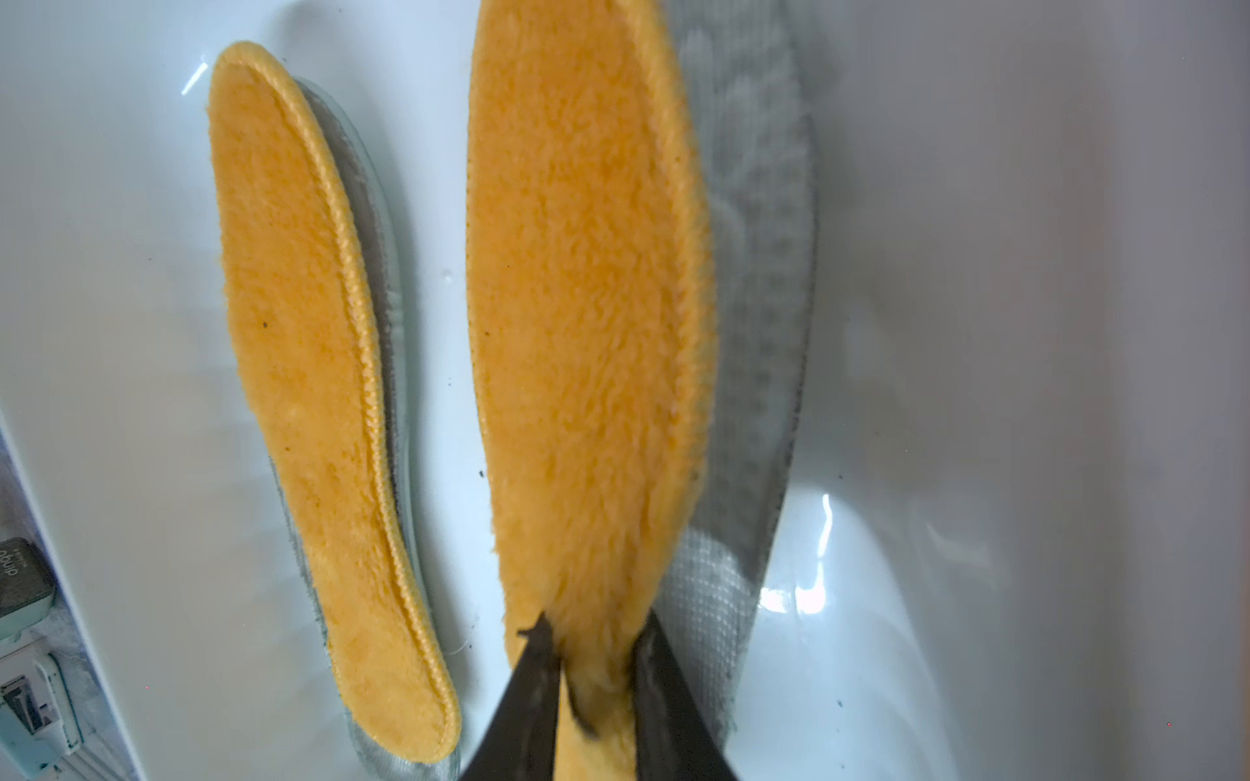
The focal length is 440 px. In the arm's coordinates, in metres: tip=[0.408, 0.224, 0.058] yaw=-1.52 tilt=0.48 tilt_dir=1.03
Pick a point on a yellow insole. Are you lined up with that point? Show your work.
Yellow insole: at (297, 288)
Spot straight below the gripper: (602, 634)
Gap right in the image: about -0.110 m
Gap up in the image: about 0.069 m
Image right, in the arm's axes = (cos(yaw), sin(yaw)) = (cos(-1.52), sin(-1.52)) = (0.051, -0.999)
Image up, in the arm's axes = (-sin(yaw), cos(yaw)) = (0.999, 0.051)
Move = gap right * image right + gap up * image up = -0.110 * (0.051, -0.999) + 0.069 * (0.999, 0.051) = (0.063, 0.113) m
New position = tip + move = (0.408, 0.224) + (0.063, 0.113) = (0.471, 0.337) m
Length of the move = sqrt(0.063^2 + 0.113^2) = 0.129 m
Lined up (within 0.02 m)? 0.129 >= 0.02, so no
